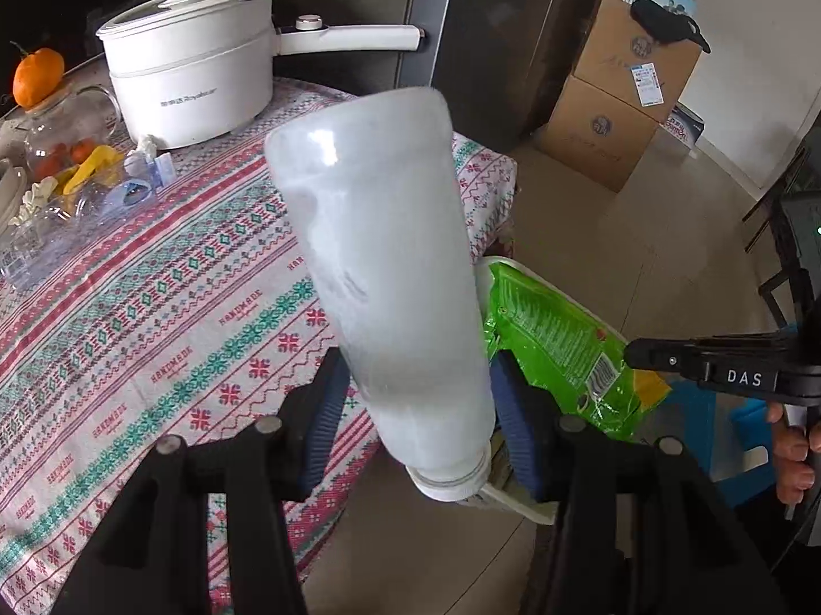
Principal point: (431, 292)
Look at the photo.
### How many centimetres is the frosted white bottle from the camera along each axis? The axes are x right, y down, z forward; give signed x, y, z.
[-1.1, -0.1, 9.1]

